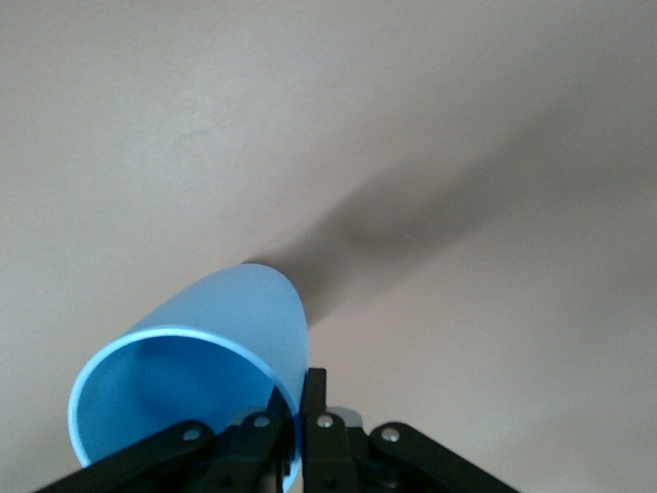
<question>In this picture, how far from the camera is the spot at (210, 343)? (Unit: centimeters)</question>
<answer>21.6</answer>
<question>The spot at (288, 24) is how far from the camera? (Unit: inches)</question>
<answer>12.2</answer>
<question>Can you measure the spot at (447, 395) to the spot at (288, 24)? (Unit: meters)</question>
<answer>0.380</answer>
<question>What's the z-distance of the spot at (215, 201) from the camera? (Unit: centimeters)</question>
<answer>35.6</answer>
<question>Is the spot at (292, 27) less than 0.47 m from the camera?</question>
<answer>Yes.</answer>
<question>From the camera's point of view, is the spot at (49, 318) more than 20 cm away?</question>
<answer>Yes.</answer>
